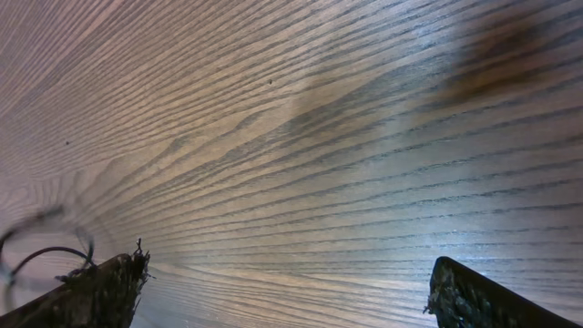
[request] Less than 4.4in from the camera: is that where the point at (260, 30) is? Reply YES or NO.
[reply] NO
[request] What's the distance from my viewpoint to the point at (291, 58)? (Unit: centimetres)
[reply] Approx. 15.2cm
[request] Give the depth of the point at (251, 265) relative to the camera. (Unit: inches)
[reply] Approx. 9.4in
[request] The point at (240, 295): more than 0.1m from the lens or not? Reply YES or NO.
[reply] YES
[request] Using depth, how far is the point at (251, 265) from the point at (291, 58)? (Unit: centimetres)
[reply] Approx. 16.5cm
